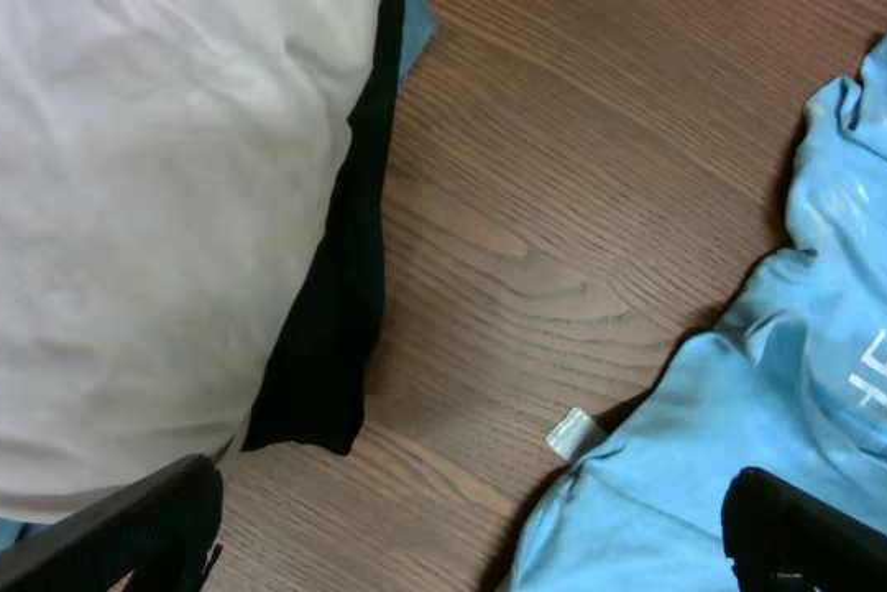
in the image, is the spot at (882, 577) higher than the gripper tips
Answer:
Nope.
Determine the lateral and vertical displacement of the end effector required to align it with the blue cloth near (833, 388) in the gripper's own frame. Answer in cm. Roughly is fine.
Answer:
21 cm to the right; 11 cm down.
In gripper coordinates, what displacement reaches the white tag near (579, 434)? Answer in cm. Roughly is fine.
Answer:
6 cm to the right; 13 cm down; 16 cm forward.
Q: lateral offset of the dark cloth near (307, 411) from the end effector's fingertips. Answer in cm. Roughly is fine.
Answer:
7 cm to the left.
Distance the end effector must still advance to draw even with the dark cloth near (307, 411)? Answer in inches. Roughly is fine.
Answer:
4 in.
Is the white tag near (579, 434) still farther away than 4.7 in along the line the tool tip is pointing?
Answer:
Yep.
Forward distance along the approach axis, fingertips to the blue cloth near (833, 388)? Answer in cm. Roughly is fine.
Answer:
18 cm.
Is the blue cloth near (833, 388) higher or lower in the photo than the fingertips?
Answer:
Higher.
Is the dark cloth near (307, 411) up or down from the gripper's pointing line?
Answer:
Down.
